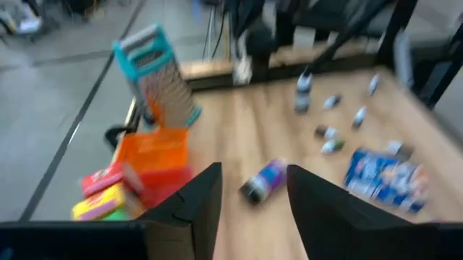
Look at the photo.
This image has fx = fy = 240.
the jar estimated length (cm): 10
